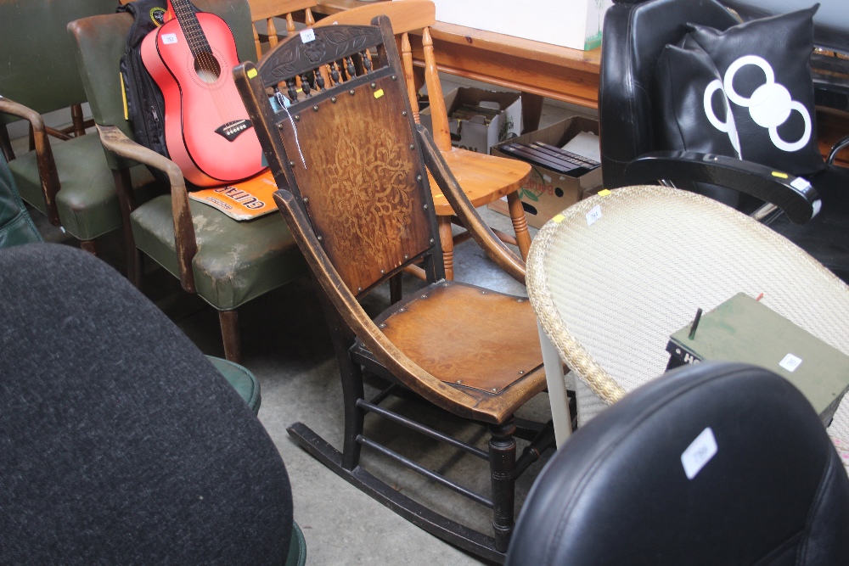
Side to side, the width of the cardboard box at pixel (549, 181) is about 1.2 ft.
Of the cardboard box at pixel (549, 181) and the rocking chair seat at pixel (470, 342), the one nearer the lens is the rocking chair seat.
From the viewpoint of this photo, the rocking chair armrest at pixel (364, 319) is 7.0 ft away.
